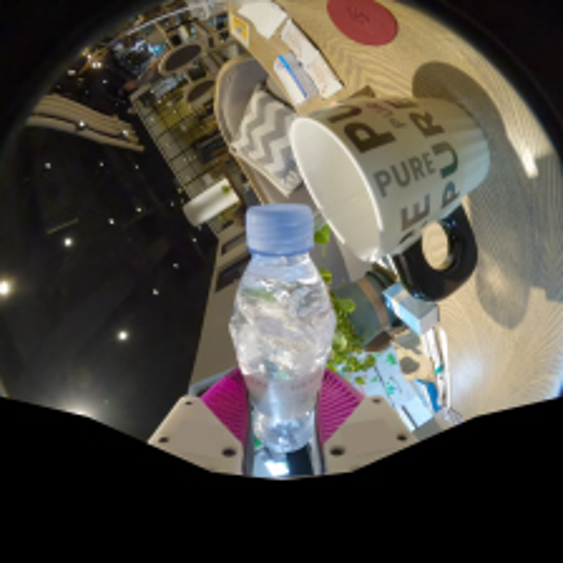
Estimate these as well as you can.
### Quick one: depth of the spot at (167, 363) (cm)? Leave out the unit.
231.3

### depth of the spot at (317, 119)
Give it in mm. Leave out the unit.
74

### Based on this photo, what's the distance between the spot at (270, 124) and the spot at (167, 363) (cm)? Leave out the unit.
267.8

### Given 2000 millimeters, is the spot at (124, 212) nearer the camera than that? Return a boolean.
False

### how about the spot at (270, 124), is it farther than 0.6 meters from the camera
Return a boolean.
True

